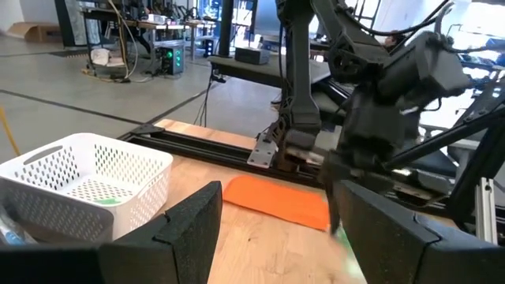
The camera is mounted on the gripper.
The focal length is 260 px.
* **left/right shift for the handle at (46, 152):** 33.6 cm to the left
* **distance camera to the handle at (46, 152):** 39.3 cm
